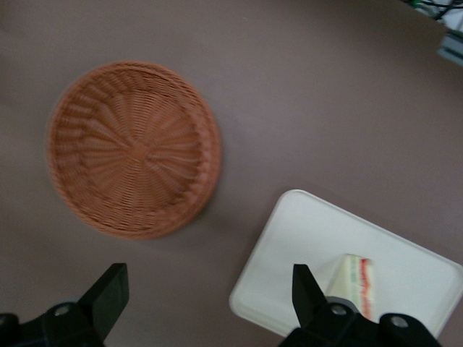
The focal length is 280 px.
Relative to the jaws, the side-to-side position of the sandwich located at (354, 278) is 9.4 inches to the right.
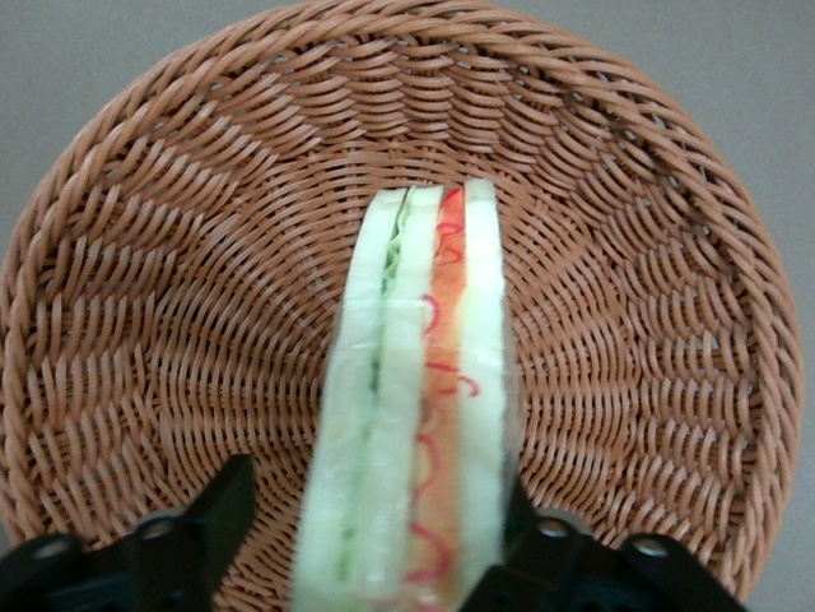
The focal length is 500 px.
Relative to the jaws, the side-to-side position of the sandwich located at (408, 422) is 0.4 inches to the right.
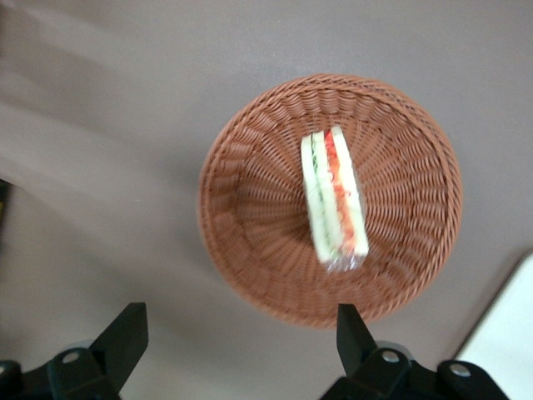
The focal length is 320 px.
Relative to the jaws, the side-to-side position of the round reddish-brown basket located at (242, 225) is 0.8 inches to the left.
